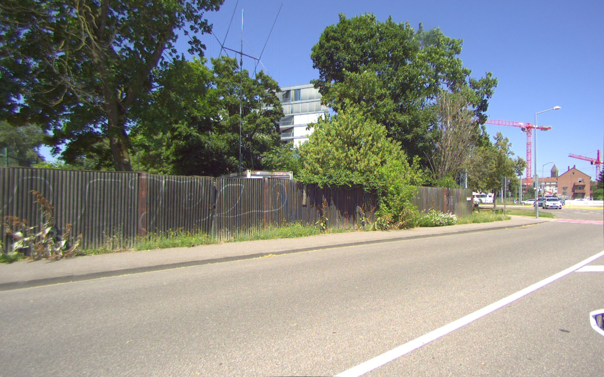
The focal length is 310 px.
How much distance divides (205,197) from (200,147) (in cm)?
2132

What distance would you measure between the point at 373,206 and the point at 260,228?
6193 mm

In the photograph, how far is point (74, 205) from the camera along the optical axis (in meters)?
7.87

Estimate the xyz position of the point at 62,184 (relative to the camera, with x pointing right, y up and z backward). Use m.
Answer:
(-6.00, 0.14, -7.70)

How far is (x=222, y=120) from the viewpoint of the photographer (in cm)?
2791

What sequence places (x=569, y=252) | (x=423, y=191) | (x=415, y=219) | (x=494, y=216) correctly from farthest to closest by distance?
(x=494, y=216), (x=423, y=191), (x=415, y=219), (x=569, y=252)

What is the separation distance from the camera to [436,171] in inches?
823

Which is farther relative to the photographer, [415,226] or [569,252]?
[415,226]

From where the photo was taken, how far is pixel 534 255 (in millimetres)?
7920

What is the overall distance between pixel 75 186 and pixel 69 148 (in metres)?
12.7

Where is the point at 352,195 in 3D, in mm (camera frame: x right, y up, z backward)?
(2151, -209, -13814)

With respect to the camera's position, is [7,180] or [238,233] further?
[238,233]

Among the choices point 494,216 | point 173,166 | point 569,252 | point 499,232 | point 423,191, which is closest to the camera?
point 569,252

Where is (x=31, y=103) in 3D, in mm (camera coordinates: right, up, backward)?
(-11407, 3511, -12964)

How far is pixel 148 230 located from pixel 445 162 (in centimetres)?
1813

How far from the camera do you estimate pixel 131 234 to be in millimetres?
8521

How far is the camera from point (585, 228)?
48.5 feet

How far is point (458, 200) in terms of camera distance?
63.5ft

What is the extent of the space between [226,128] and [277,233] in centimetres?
2194

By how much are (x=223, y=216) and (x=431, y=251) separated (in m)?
6.42

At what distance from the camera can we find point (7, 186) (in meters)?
7.09

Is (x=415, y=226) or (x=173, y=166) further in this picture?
(x=173, y=166)

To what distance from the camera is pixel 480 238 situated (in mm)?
11503
